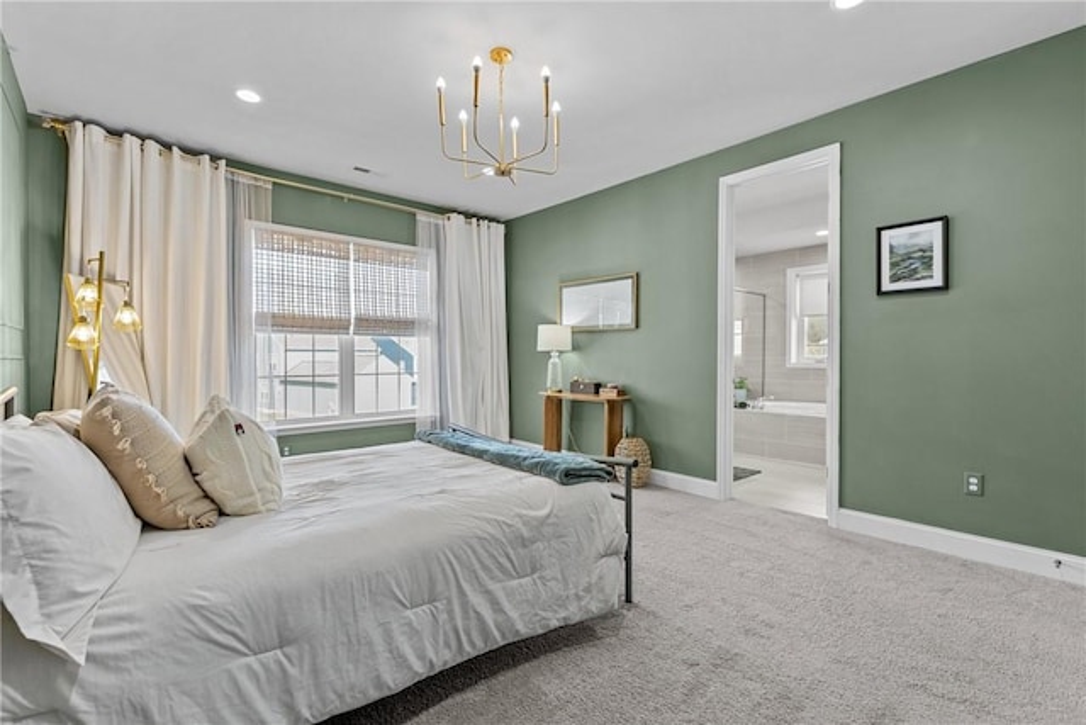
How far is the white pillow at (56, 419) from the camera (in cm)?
155.5
